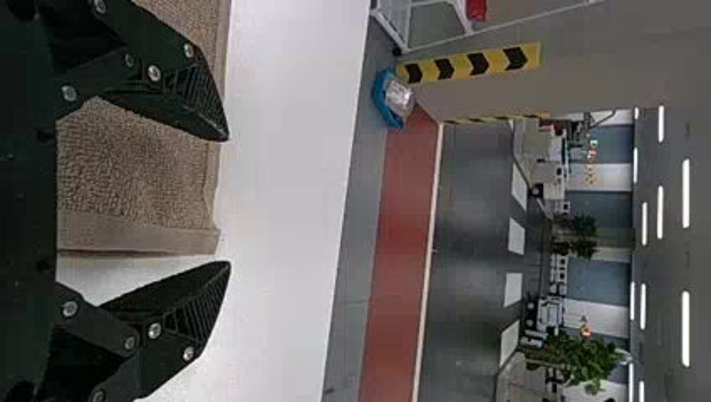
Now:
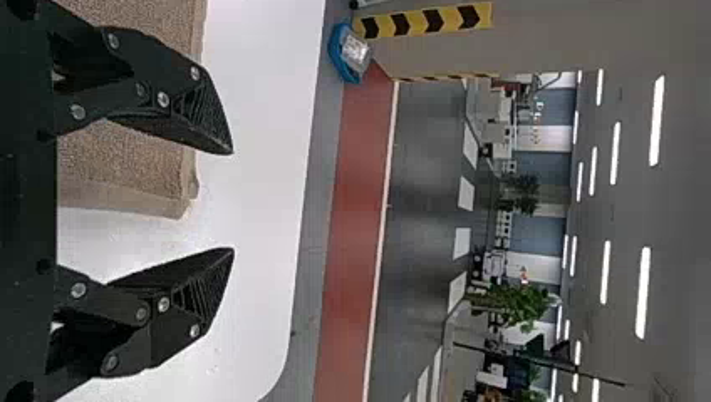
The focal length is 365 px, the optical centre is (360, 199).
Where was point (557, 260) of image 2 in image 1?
[623, 310]
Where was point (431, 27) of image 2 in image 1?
[476, 70]
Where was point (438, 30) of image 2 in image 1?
[484, 73]
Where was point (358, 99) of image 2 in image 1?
[401, 143]
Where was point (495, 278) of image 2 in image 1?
[552, 329]
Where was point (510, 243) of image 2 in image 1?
[567, 290]
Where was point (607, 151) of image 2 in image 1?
[676, 191]
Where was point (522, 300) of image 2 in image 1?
[584, 355]
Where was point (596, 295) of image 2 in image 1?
[676, 355]
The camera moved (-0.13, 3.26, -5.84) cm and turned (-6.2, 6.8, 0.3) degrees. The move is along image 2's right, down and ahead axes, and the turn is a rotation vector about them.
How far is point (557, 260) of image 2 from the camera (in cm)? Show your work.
Match in image 1: (623, 310)
Lens distortion: small
Corrected for the turn = (623, 310) rotated by (6.2, -6.8, -0.3) degrees = (557, 261)
Parallax in y = 261 - 260 = 1 px, too small to triangulate
Estimated depth ~ 1355.5 cm
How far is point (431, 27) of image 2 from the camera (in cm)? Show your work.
Match in image 1: (476, 70)
Lens distortion: small
Corrected for the turn = (476, 70) rotated by (6.2, -6.8, -0.3) degrees = (433, 28)
Parallax in x = 433 - 431 = 2 px, too small to triangulate
Estimated depth ~ 201.4 cm
